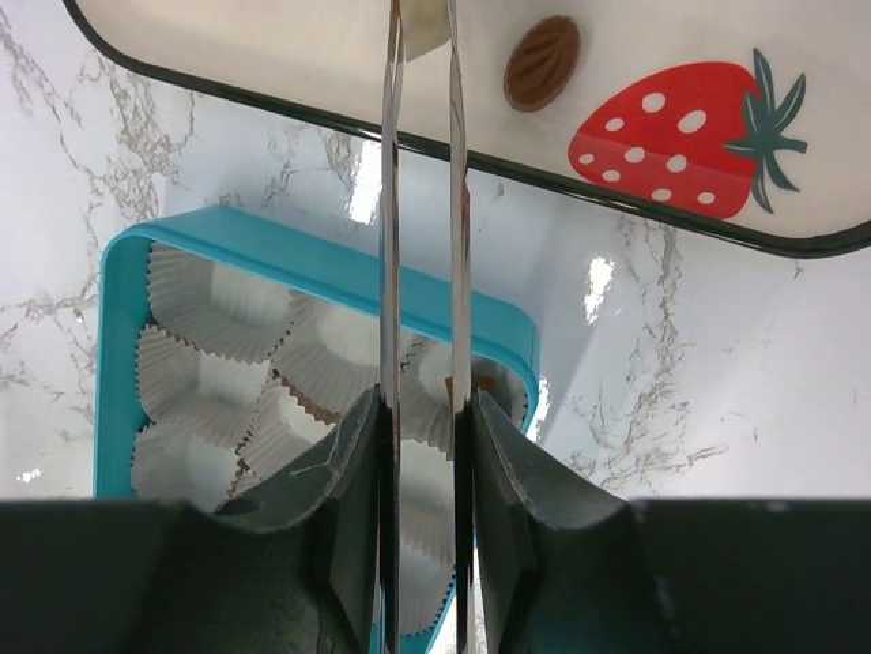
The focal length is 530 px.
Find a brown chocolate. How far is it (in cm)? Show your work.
Location: (542, 61)
Endpoints: (515, 47), (569, 78)
Size in pixels = √((569 - 515)² + (78 - 47)²) = 62 px
Physical size ≈ 2.4 cm
Distance from the camera = focal length · physical size / size in pixels = 530 · 2.4 / 62 = 20.5 cm
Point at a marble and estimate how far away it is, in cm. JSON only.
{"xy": [705, 361], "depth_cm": 23.7}
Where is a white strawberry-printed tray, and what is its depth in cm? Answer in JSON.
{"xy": [712, 116], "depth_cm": 20.1}
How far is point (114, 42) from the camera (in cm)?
22.4
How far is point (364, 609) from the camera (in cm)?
9.4
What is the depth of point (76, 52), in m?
0.25
